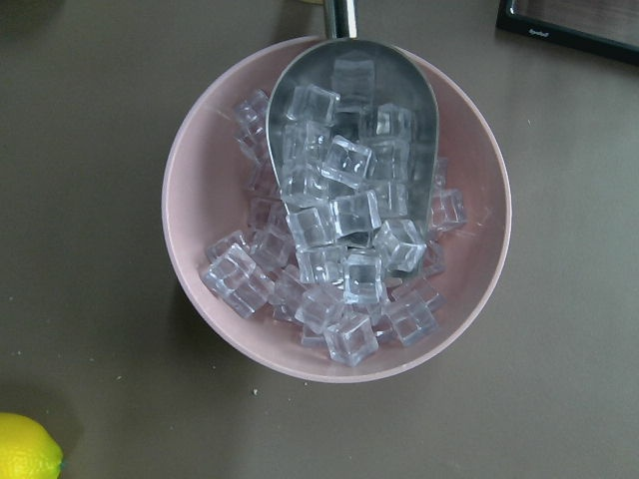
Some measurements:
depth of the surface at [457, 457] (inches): 13.6
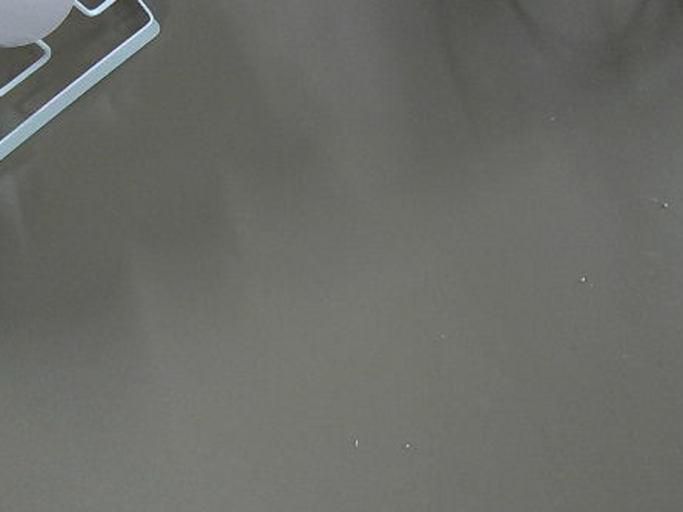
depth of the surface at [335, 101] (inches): 15.9
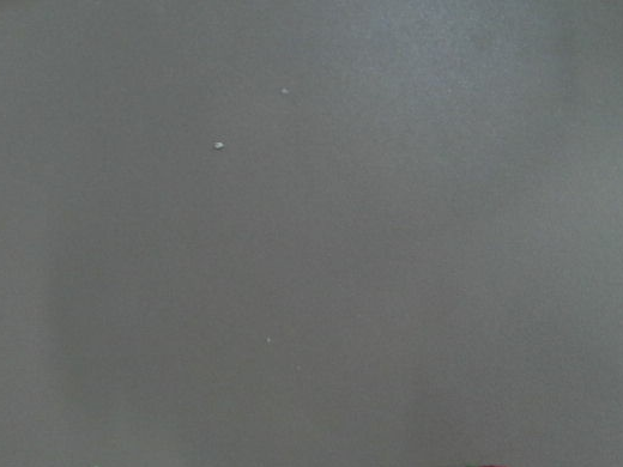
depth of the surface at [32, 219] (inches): 8.1
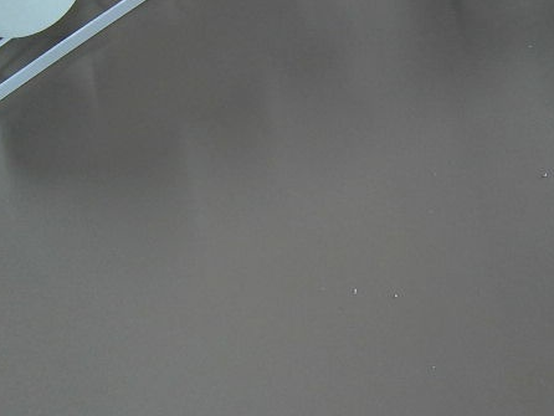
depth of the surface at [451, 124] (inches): 15.3
